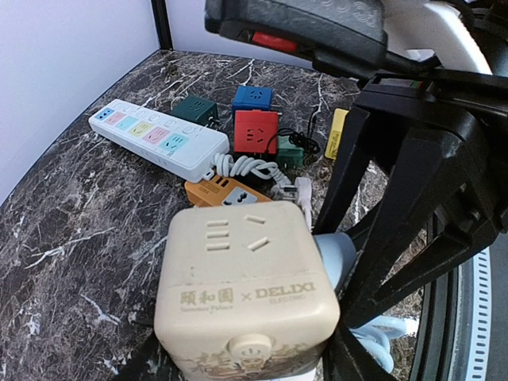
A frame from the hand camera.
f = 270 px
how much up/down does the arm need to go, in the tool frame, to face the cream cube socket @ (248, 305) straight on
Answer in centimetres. 2.9 up
